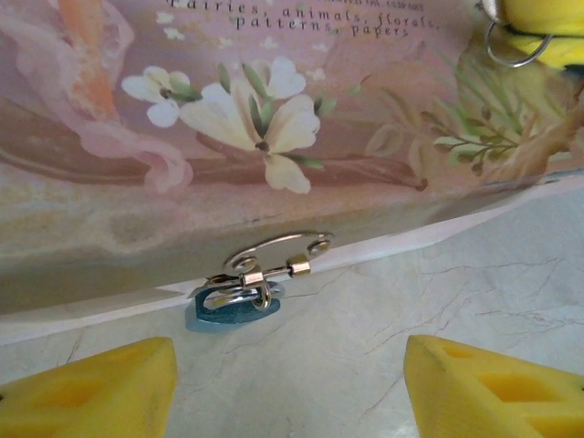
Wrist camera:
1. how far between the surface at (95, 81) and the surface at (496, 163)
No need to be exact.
9 cm
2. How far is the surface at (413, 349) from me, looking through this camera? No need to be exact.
9 cm
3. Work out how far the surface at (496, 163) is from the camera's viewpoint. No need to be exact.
9 cm
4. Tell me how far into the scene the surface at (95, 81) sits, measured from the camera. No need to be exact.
6 cm
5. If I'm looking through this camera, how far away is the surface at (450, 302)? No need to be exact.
17 cm
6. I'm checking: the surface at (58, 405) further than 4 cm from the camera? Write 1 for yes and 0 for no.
1
